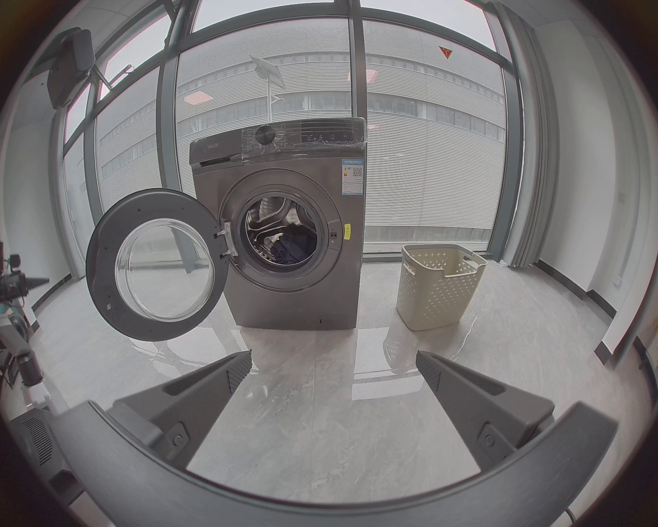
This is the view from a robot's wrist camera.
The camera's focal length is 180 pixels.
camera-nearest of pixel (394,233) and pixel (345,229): Pixel (345,229)
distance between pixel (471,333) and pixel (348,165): 94.4 centimeters
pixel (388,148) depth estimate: 105.9 centimeters
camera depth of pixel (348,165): 49.5 centimeters
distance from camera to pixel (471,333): 71.2 centimeters
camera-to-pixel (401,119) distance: 95.7 centimeters
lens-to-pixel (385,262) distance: 143.9 centimeters
